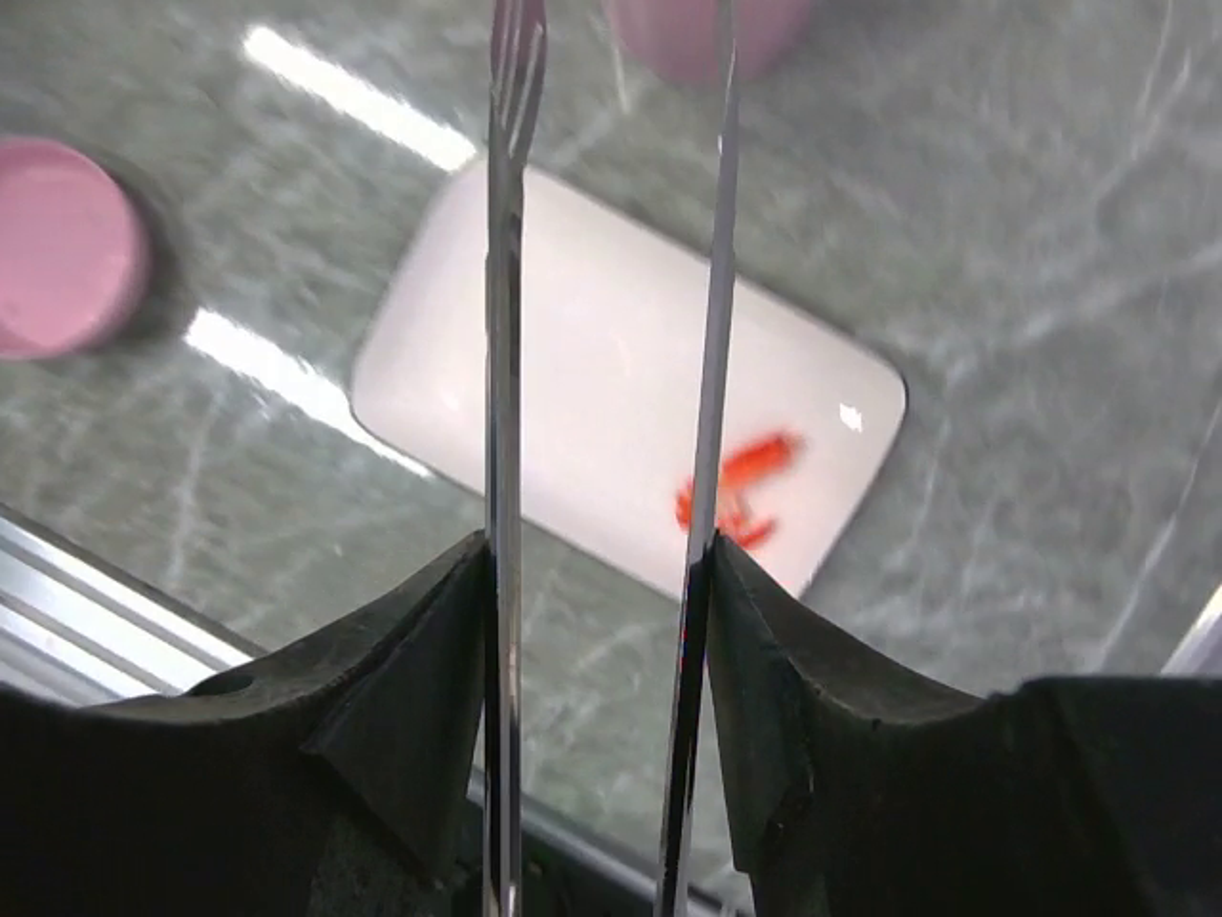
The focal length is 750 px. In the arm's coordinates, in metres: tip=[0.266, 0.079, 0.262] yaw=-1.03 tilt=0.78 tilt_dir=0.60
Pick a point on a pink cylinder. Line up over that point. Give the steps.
Pink cylinder: at (669, 37)
Where the gripper would land: (646, 444)
Offset right in the picture ≈ 0.012 m
Offset up in the picture ≈ 0.204 m
Picture right, in the arm's axes = (cos(yaw), sin(yaw)) = (cos(-1.03), sin(-1.03)) = (0.515, -0.857)
Picture up, in the arm's axes = (-sin(yaw), cos(yaw)) = (0.857, 0.515)
Move = offset right · picture right + offset up · picture up = 0.012 · (0.515, -0.857) + 0.204 · (0.857, 0.515) = (0.181, 0.095) m
Target = tip + move = (0.266, 0.079) + (0.181, 0.095) = (0.447, 0.174) m
Length of the move = √(0.181² + 0.095²) = 0.204 m
Lined up before the move (within 0.02 m)? 0.204 ≥ 0.02, so no
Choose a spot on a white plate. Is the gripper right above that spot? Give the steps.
White plate: at (613, 295)
Where the gripper would land: (646, 444)
Offset right in the picture ≈ -0.017 m
Offset up in the picture ≈ 0.075 m
Picture right, in the arm's axes = (cos(yaw), sin(yaw)) = (cos(-1.03), sin(-1.03)) = (0.515, -0.857)
Picture up, in the arm's axes = (-sin(yaw), cos(yaw)) = (0.857, 0.515)
Move = offset right · picture right + offset up · picture up = -0.017 · (0.515, -0.857) + 0.075 · (0.857, 0.515) = (0.056, 0.053) m
Target = tip + move = (0.266, 0.079) + (0.056, 0.053) = (0.322, 0.132) m
Length of the move = √(0.056² + 0.053²) = 0.077 m
Lined up (within 0.02 m)? 0.077 ≥ 0.02, so no
